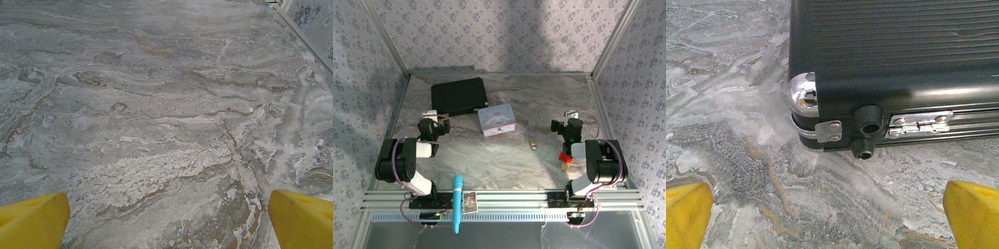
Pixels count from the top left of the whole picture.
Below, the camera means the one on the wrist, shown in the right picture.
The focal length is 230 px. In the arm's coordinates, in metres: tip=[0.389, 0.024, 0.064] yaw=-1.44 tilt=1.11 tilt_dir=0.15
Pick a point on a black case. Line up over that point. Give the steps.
Black case: at (896, 37)
Going straight down, the gripper lands at: (828, 221)
Error right in the image ≈ 0.037 m
Error up in the image ≈ 0.074 m
Image right, in the arm's axes = (cos(yaw), sin(yaw)) = (cos(-1.44), sin(-1.44)) = (0.130, -0.991)
Image up, in the arm's axes = (-sin(yaw), cos(yaw)) = (0.991, 0.130)
Move = error right × image right + error up × image up = 0.037 × (0.130, -0.991) + 0.074 × (0.991, 0.130) = (0.078, -0.027) m
Goal = tip + move = (0.389, 0.024) + (0.078, -0.027) = (0.467, -0.003) m
Distance to move = √(0.078² + (-0.027)²) = 0.083 m
Lined up already (within 0.02 m)? 0.083 ≥ 0.02, so no
